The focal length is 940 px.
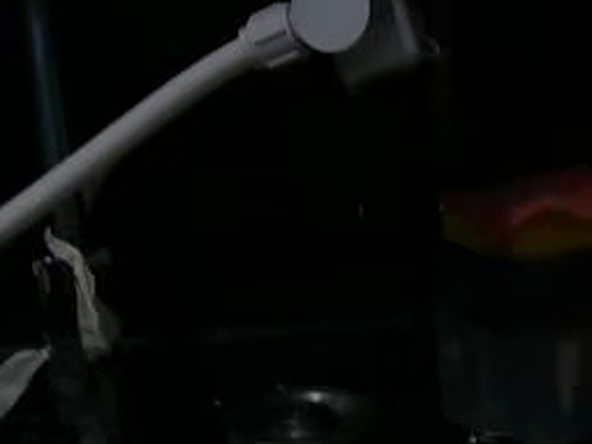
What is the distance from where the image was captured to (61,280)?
42.6 cm

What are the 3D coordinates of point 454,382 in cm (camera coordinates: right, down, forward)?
(8.4, 8.5, 48.9)

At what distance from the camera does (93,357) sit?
0.428 meters

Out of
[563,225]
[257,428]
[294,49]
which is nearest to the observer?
[294,49]

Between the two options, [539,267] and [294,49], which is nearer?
[294,49]

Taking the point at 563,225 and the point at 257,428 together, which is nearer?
the point at 563,225

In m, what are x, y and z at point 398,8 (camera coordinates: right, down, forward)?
(0.037, -0.074, 0.339)

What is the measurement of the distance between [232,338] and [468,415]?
138 mm

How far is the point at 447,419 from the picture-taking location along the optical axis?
1.643 ft

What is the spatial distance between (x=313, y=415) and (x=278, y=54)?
9.02 inches

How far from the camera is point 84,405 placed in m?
0.455

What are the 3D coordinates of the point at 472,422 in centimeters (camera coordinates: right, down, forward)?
(9.2, 10.4, 47.7)

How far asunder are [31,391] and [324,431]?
5.74 inches

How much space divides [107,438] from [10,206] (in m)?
0.167

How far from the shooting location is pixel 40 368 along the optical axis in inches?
17.71

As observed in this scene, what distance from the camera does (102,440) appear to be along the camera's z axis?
474 mm

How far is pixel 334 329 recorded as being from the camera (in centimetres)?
53.3

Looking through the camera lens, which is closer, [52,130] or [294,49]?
[294,49]

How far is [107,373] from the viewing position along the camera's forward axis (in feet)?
1.465

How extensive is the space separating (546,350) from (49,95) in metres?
0.259

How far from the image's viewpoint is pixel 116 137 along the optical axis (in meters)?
0.351

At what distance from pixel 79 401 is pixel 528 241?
225mm

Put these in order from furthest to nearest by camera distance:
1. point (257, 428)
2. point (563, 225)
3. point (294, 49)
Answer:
point (257, 428)
point (563, 225)
point (294, 49)
